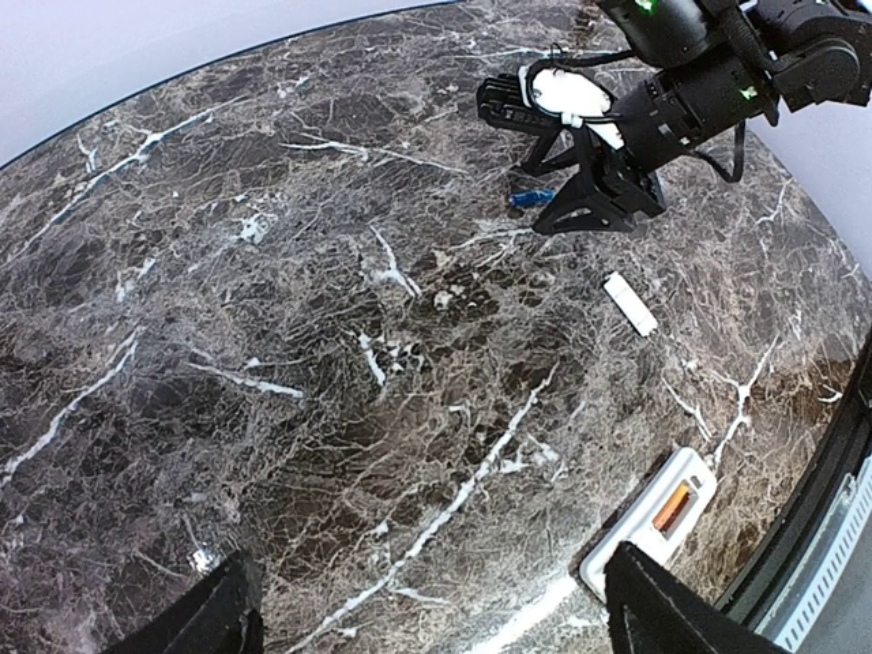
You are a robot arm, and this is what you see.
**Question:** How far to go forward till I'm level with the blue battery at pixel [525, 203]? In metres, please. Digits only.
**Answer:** 0.343

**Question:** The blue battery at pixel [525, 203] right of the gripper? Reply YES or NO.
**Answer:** YES

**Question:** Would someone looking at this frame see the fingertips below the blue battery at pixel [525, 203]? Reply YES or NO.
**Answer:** YES

